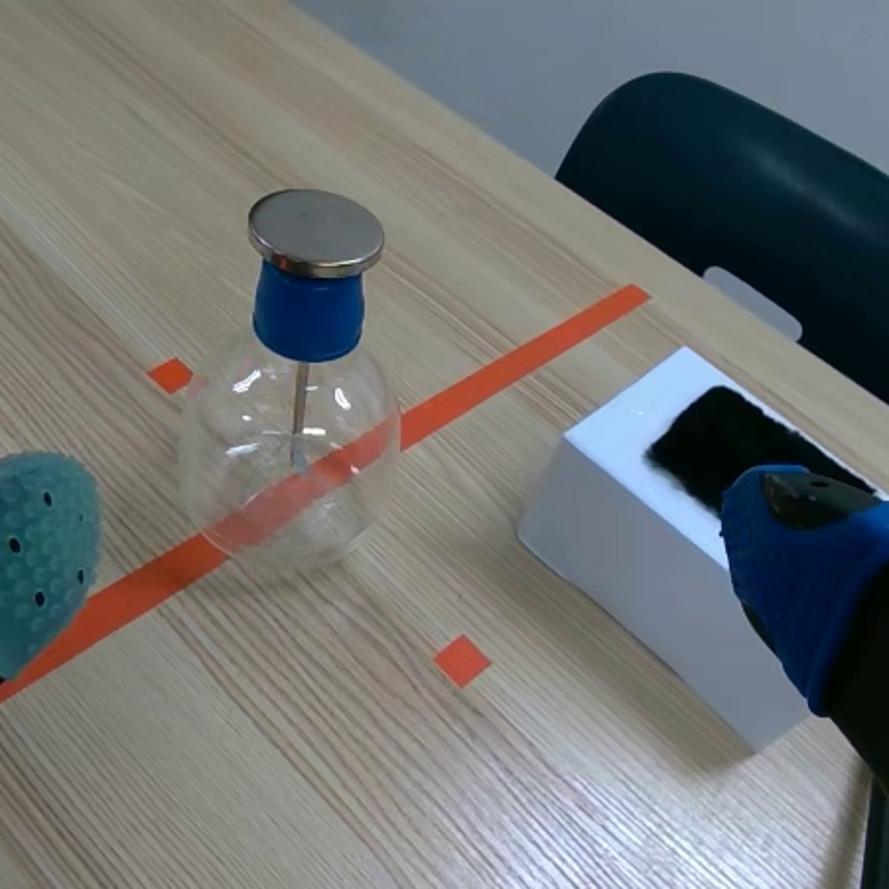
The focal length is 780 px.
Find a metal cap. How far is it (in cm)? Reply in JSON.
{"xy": [318, 235], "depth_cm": 26.3}
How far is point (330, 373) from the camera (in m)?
0.295
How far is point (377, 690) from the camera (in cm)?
33.0
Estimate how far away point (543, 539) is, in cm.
38.7
